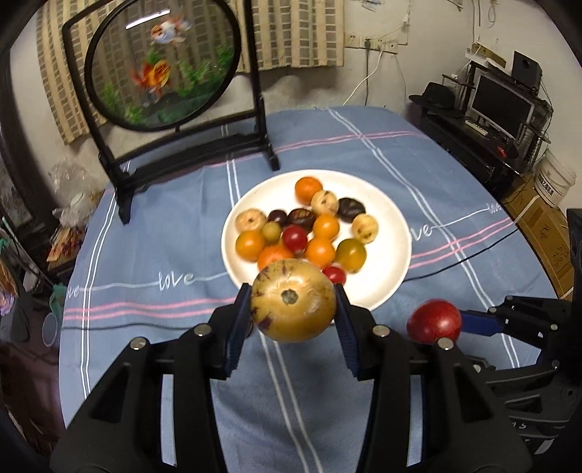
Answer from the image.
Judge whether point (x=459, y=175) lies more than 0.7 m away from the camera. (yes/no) No
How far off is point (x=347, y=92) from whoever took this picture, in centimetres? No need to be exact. 100
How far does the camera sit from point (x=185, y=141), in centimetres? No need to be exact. 53
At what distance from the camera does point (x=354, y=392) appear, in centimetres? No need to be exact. 19
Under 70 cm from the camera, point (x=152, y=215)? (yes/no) Yes
